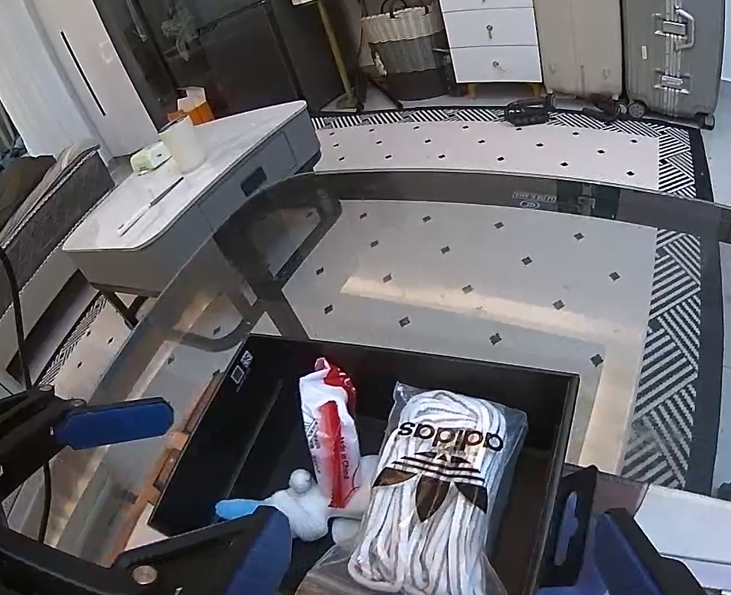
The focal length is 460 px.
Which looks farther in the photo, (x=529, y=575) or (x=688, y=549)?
(x=688, y=549)

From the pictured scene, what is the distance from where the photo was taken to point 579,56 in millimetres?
1340

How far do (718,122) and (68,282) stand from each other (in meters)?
2.523

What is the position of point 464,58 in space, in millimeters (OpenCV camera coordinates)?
(334, -946, 1586)

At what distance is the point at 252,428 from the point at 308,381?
0.220 feet

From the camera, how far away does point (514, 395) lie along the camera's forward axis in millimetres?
187

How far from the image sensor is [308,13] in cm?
181.1

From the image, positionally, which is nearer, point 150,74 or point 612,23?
point 612,23

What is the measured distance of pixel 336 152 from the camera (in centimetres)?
168.7

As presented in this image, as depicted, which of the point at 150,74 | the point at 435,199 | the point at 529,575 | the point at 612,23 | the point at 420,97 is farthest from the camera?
the point at 150,74

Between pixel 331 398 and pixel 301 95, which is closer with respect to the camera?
pixel 331 398

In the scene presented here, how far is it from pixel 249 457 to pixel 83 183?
1.799 metres

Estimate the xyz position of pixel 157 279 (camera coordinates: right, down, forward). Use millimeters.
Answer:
(-448, -56, 921)

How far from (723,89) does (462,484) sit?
7.045 feet

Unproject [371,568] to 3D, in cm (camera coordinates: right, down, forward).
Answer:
(-0.1, 9.6, 14.4)

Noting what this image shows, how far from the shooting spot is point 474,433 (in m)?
0.175

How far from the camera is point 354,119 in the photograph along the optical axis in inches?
74.81

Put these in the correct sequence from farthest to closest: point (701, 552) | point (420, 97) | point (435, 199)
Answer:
point (420, 97)
point (435, 199)
point (701, 552)

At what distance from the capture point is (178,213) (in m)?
0.872

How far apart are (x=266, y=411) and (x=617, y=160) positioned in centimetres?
128.8

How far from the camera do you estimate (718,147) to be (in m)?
1.125

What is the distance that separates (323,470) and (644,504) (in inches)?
6.42

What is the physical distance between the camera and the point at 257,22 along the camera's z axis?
176.7 cm
